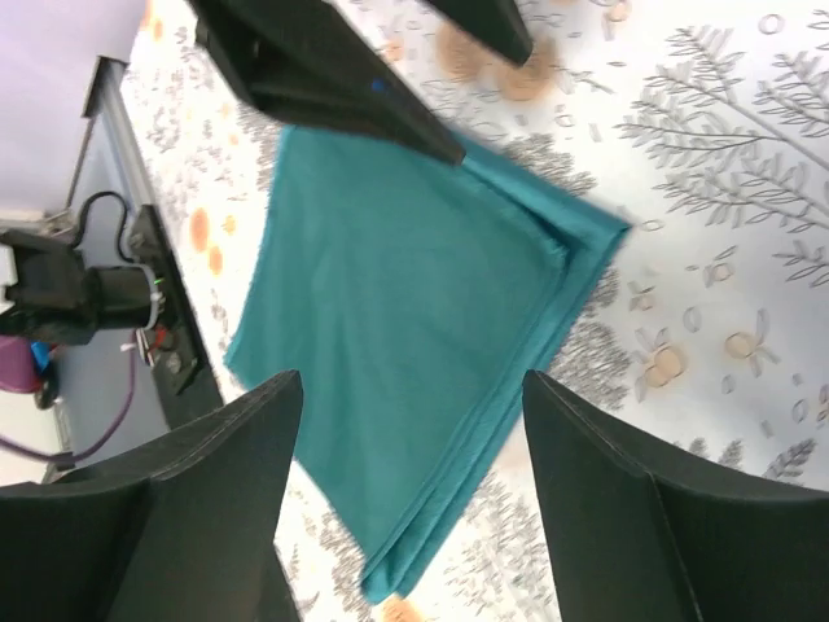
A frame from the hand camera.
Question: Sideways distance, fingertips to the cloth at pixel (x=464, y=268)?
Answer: 2.5cm to the right

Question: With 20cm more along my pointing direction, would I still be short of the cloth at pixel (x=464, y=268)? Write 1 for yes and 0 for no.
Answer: 0

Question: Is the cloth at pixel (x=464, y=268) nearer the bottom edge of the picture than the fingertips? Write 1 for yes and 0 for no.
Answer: 0

